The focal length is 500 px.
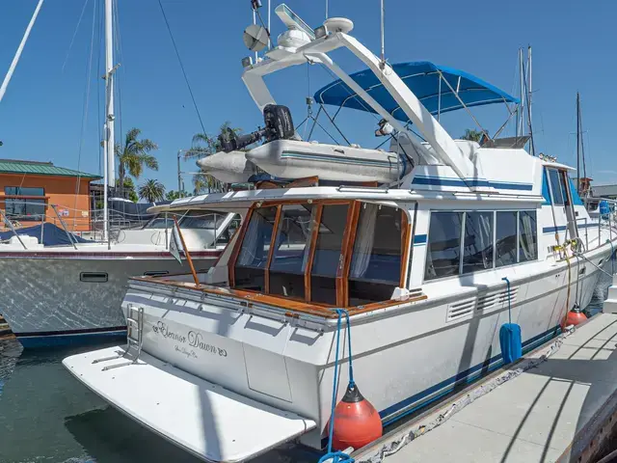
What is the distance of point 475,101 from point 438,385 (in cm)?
458

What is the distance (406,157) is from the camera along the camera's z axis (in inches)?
235

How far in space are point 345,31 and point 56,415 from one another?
18.8 ft

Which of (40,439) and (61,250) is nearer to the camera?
(40,439)

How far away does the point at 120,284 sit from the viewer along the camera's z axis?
9.58m

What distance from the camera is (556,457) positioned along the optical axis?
359 cm

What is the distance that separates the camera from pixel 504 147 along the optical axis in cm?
745

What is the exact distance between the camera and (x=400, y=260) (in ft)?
16.6

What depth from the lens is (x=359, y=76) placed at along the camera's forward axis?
281 inches

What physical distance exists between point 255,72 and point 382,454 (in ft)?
15.6

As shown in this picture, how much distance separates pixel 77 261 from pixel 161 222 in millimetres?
2702

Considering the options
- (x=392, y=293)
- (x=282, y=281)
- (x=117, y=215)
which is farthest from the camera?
(x=117, y=215)

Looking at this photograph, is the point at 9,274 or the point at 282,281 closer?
the point at 282,281

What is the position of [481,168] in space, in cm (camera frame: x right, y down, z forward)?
(217, -79, 626)

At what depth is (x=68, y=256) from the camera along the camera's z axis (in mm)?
9094

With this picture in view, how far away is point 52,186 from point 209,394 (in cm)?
2172

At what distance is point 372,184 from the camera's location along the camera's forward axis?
582 cm

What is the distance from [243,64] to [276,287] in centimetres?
295

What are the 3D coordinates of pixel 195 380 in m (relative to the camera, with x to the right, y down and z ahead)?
(-1.13, 1.49, 4.98)

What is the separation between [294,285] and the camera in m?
5.82

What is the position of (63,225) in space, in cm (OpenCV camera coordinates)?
(-471, -12, 958)

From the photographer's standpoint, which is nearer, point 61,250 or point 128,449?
point 128,449

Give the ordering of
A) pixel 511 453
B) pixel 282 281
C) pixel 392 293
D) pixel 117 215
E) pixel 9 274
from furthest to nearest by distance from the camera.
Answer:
pixel 117 215, pixel 9 274, pixel 282 281, pixel 392 293, pixel 511 453
